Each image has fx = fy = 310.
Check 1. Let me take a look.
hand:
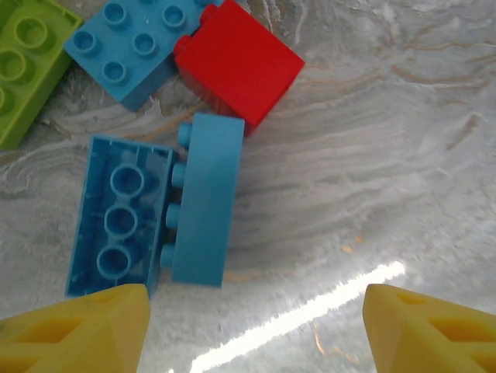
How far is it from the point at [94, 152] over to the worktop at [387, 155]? 133 millimetres
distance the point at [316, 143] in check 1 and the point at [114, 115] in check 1 96 millimetres
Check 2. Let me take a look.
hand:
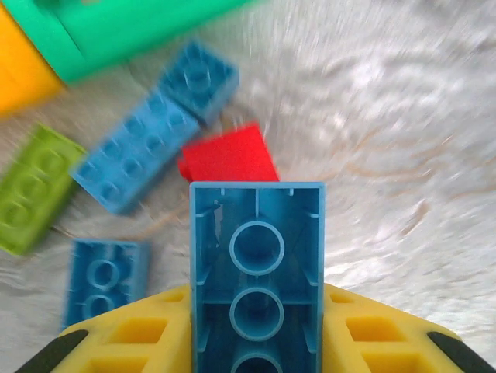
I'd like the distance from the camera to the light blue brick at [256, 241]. 82 millimetres
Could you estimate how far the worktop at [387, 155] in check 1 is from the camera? 151 millimetres
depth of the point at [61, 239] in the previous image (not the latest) 137 millimetres
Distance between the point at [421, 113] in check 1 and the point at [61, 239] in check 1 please 183 millimetres
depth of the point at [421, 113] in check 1 152 millimetres
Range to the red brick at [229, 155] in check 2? 145 millimetres
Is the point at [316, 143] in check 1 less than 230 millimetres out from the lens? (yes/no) yes
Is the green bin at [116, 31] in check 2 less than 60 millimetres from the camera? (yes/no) no
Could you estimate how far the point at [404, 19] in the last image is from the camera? 193 millimetres
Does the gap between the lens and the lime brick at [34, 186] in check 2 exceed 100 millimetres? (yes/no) yes
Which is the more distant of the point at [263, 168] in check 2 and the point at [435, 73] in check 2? the point at [435, 73] in check 2
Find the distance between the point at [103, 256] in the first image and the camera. 118 millimetres
